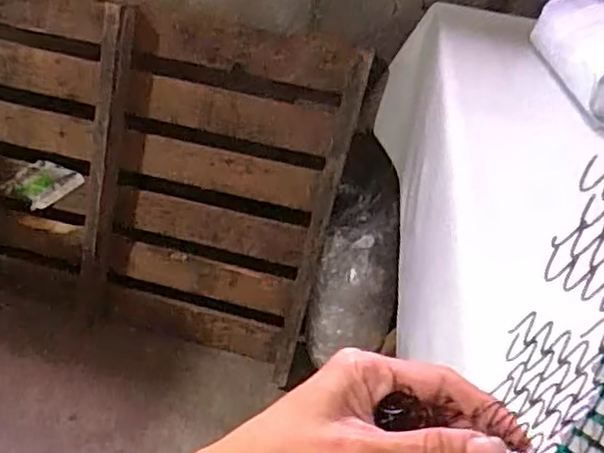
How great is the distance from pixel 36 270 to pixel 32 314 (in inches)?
4.05

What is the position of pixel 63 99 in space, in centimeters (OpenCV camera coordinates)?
(-49.7, -26.6, 129.8)

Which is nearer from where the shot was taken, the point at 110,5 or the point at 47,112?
the point at 110,5

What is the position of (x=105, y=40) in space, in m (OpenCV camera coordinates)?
(-0.385, -0.364, 1.236)

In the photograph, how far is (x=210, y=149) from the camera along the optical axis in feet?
4.370

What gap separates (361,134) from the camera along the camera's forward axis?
1.261m

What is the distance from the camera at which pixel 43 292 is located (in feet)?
4.645

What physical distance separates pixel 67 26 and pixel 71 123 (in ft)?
0.639

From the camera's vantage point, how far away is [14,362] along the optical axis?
4.383 ft

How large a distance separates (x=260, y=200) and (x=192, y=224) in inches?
6.50

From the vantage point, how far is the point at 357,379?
284 mm

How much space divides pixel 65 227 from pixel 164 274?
0.249 meters

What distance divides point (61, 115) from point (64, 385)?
1.925 feet

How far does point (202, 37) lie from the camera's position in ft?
4.028

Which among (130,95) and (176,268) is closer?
(130,95)

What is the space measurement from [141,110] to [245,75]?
228 mm

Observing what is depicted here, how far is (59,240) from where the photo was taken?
55.22 inches

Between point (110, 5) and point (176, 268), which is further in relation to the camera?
point (176, 268)

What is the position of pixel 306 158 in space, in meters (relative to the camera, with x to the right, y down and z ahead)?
(0.004, -0.134, 1.311)

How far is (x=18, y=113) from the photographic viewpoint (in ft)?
4.321

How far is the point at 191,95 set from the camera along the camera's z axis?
1.288 meters
